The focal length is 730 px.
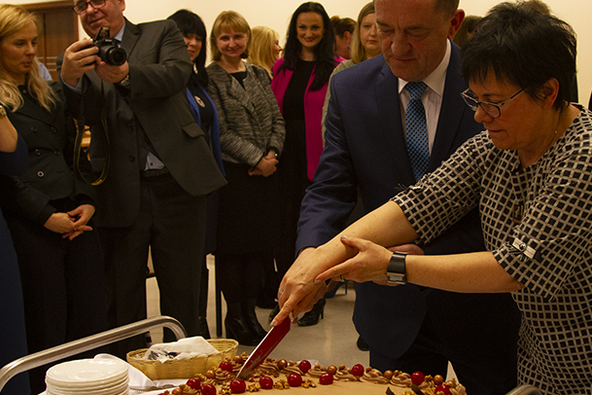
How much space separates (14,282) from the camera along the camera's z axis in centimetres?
255

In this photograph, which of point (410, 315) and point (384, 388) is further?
point (410, 315)

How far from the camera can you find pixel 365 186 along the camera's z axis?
1886 millimetres

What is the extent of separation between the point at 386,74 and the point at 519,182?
1.66ft

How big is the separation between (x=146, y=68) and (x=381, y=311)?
1688mm

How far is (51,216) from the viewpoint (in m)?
2.75

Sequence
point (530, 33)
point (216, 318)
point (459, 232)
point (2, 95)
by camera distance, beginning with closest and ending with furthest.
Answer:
point (530, 33) → point (459, 232) → point (2, 95) → point (216, 318)

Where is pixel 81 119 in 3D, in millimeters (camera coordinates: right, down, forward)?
(-854, -311, 2964)

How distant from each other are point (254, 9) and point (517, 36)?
22.8 ft

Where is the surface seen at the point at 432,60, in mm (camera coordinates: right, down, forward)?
(331, -332, 1762)

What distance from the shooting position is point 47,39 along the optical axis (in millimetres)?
9349

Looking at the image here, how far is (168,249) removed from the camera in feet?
11.0

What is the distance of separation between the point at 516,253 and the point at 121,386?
0.83m

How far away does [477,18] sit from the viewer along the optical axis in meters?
3.48

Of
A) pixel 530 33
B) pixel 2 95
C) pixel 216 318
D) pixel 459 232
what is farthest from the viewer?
pixel 216 318

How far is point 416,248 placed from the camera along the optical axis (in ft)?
5.21

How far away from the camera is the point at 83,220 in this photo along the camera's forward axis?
2825mm

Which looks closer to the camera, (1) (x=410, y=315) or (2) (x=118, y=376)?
(2) (x=118, y=376)

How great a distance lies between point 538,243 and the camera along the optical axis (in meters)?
1.33

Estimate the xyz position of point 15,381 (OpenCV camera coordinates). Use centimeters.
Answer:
(-96, 63, 253)

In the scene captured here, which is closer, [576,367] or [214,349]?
[576,367]

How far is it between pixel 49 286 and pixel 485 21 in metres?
1.99

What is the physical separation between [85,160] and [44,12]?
23.2ft
